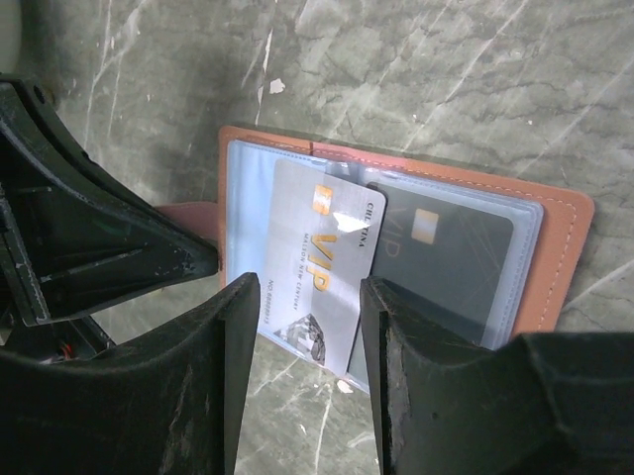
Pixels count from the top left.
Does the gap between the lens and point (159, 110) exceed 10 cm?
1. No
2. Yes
2
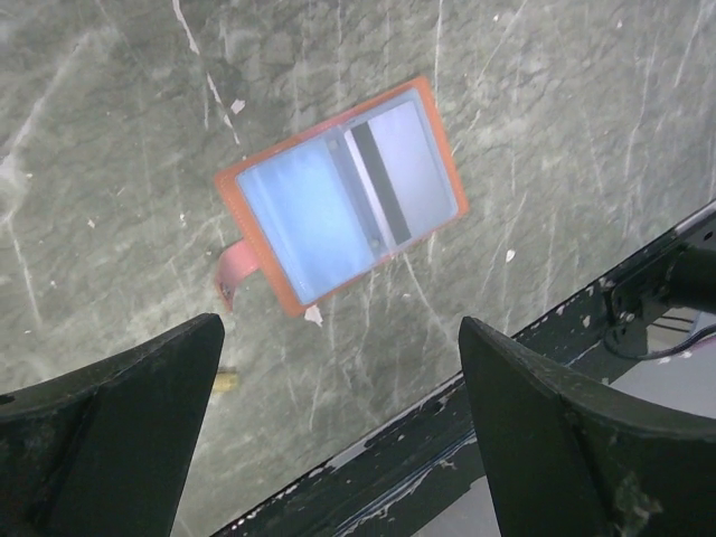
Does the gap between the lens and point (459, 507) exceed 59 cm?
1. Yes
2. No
2
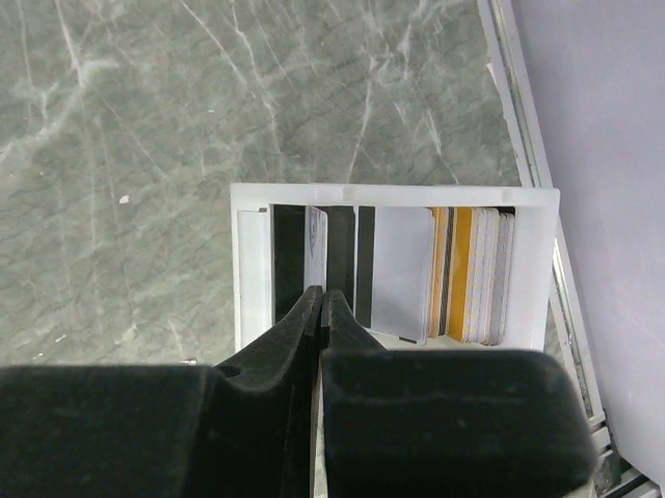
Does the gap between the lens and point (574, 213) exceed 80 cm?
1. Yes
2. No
2
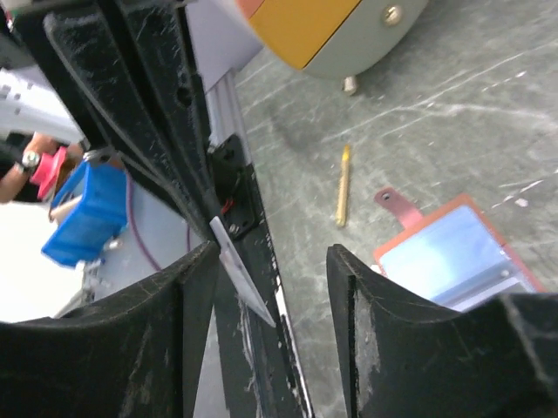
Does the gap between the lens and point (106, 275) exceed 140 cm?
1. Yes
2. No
2
